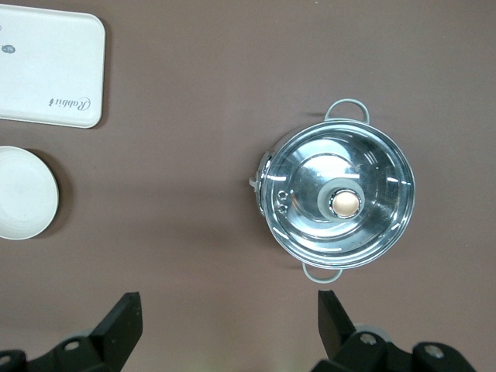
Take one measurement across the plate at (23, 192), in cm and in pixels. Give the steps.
Actual size ≈ 18.3 cm
Edge pixels: (29, 152), (29, 238)
Size in the image = 238 - 152 = 86 px
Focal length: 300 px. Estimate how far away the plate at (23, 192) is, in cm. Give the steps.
Distance from the camera = focal length · actual size / size in the image = 300 · 18.3 / 86 = 63.8 cm
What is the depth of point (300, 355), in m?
0.66
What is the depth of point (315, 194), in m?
0.56
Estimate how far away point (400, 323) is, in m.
0.63
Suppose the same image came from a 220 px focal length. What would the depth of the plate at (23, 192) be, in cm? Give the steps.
Distance from the camera = focal length · actual size / size in the image = 220 · 18.3 / 86 = 46.8 cm
